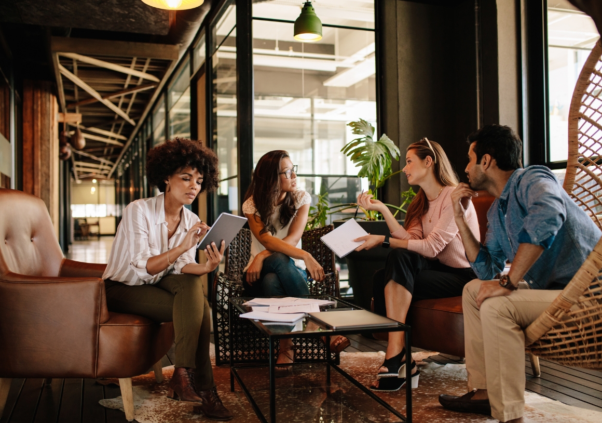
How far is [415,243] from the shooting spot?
2.47m

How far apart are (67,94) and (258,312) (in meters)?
9.31

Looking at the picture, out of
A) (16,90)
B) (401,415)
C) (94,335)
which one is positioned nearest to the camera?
(401,415)

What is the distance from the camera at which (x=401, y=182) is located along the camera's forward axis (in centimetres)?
413

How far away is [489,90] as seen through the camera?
3.57 meters

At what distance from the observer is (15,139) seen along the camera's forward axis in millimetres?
6554

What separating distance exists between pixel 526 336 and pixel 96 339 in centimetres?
162

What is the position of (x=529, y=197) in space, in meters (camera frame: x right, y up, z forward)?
(0.81, 0.05, 1.82)

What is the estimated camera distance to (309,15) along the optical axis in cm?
370

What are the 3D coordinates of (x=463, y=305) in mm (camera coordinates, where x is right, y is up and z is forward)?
(669, -386, 2107)

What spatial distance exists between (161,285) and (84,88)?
23.0ft

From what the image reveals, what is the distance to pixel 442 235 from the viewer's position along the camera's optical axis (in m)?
2.46

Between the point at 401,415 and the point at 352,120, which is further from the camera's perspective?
the point at 352,120

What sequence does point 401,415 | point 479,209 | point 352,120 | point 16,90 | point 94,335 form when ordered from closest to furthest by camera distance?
1. point 401,415
2. point 94,335
3. point 479,209
4. point 352,120
5. point 16,90

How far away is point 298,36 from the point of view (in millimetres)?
3768

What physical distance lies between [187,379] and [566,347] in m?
1.40

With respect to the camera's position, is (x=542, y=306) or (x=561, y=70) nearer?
(x=542, y=306)

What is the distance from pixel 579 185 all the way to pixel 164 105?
726 cm

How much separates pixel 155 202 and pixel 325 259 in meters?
1.05

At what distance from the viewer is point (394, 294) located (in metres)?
2.39

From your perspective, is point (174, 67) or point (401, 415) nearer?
point (401, 415)

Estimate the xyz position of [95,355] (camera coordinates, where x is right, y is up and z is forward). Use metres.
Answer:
(-0.82, -0.57, 2.03)

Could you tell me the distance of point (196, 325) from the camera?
6.92 ft
